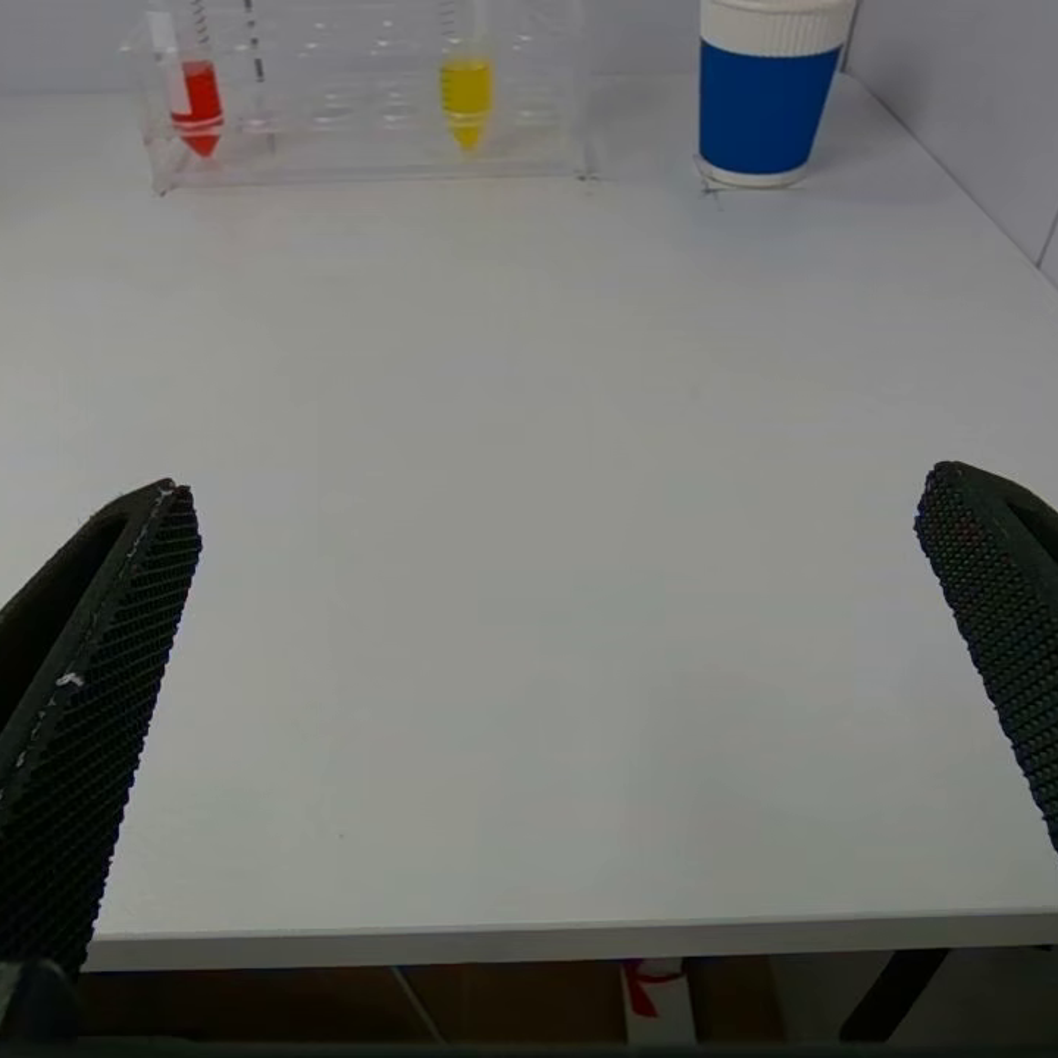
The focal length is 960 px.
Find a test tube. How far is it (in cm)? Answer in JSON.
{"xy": [473, 78], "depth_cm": 49.5}
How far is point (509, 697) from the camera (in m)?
0.26
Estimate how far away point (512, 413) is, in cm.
35.7
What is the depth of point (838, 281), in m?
0.42
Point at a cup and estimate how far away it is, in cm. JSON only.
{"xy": [775, 68], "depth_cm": 45.0}
